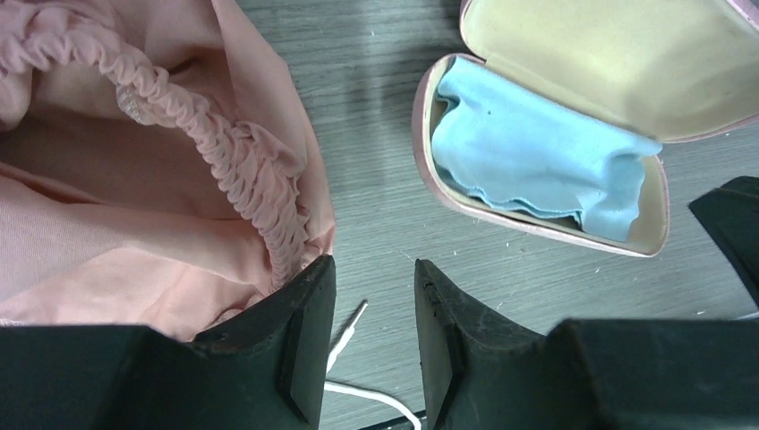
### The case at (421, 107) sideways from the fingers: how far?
right 1.7 cm

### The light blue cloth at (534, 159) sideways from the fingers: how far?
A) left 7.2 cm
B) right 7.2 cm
B

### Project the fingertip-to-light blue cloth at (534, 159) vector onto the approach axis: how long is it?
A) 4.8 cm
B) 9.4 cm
A

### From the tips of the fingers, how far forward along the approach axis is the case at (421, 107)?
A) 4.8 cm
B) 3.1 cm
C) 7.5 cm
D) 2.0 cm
B

